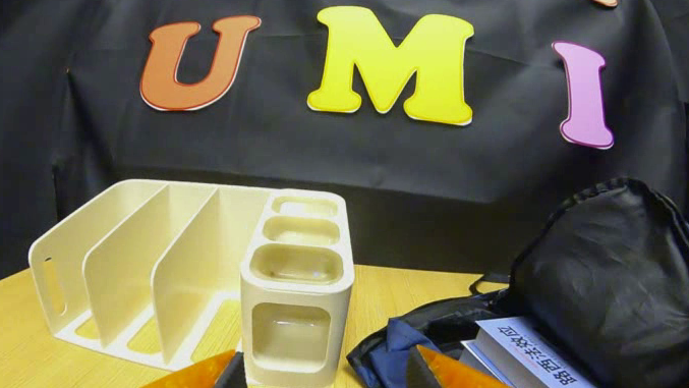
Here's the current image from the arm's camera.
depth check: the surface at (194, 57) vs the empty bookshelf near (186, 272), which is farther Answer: The surface at (194, 57).
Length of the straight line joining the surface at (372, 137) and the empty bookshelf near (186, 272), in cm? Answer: 46.2 centimetres.
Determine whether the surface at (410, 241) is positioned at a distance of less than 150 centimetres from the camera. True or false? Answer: True.
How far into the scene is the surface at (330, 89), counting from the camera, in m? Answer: 0.651 metres.
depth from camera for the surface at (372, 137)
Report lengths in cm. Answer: 64.9 centimetres.
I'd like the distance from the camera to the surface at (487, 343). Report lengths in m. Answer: 0.288 metres.
